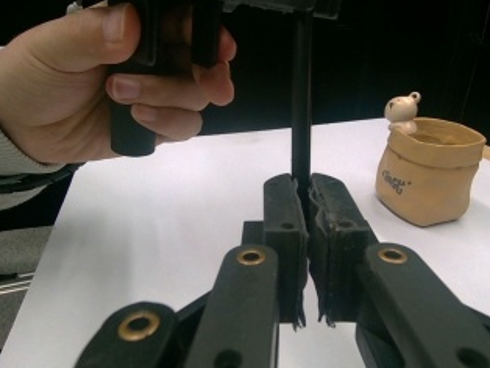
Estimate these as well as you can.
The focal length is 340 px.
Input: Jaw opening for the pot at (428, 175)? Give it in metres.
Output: 0.076 metres
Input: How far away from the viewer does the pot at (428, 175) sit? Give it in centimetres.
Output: 27.6 centimetres
